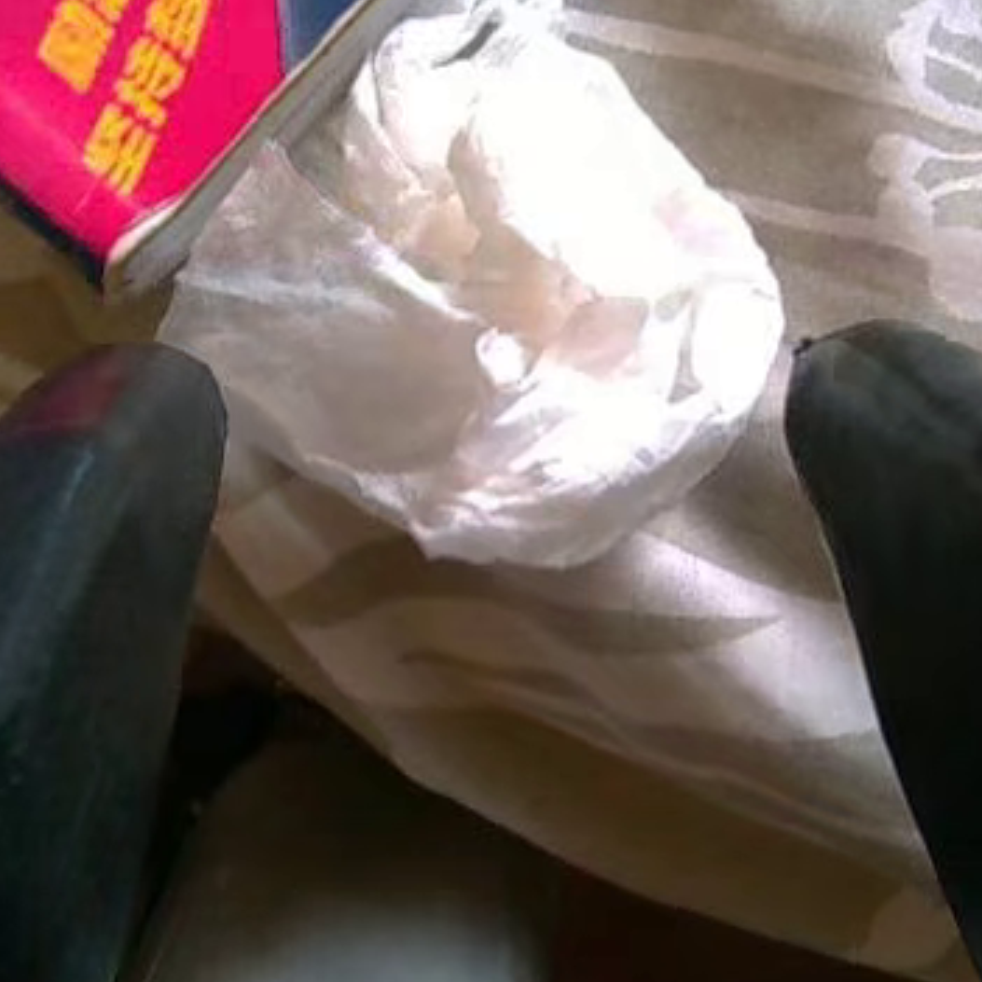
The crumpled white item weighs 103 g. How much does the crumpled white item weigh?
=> The crumpled white item weighs 103 g.
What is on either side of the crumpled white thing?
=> Two dark gripper fingers
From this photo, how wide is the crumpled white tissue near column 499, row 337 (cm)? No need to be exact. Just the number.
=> 5
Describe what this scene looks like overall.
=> A crumpled, thin white item that looks like tissue or plastic lies in bright light on a pale patterned cloth. A bright pinkish-red item with printed characters is partly visible in the upper left. The area below the edge of the cloth is dark and blurry.
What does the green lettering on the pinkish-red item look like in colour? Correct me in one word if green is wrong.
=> Yellow
